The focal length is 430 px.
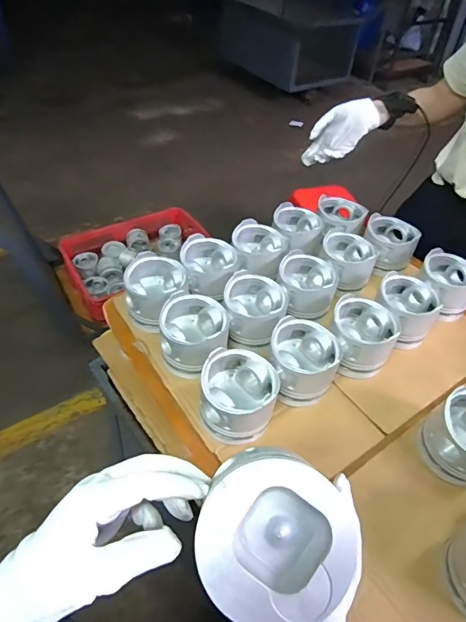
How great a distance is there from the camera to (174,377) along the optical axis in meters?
0.65

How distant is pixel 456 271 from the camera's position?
2.632 ft

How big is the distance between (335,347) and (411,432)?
6.42 inches

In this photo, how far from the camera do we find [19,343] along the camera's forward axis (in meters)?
1.83

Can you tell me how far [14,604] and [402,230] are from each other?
0.84 meters

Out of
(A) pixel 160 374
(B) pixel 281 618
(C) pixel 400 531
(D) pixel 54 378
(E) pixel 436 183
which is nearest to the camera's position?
(B) pixel 281 618

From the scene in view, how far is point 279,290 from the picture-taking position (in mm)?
691

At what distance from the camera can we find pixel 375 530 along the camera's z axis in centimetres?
51.5

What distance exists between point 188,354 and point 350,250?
41.2 cm

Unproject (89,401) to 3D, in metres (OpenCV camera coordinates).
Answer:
(-0.545, 0.342, 1.616)

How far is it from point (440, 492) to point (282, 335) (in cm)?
29.9

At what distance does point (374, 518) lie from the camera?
52.2 cm

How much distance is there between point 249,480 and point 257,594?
0.07 metres

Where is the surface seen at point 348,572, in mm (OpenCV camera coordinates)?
(73, 166, 271)

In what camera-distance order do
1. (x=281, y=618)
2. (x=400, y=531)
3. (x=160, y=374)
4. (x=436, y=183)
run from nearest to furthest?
1. (x=281, y=618)
2. (x=400, y=531)
3. (x=160, y=374)
4. (x=436, y=183)

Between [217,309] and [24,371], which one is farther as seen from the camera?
[24,371]

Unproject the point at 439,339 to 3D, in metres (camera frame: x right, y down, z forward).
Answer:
(0.358, 0.050, 0.738)

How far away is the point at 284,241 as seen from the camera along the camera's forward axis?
80.2 cm

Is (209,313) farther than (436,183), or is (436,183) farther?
(436,183)

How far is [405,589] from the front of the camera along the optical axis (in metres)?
0.49

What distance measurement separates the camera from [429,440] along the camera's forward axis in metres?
0.58

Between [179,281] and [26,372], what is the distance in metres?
1.39

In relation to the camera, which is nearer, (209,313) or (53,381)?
(209,313)
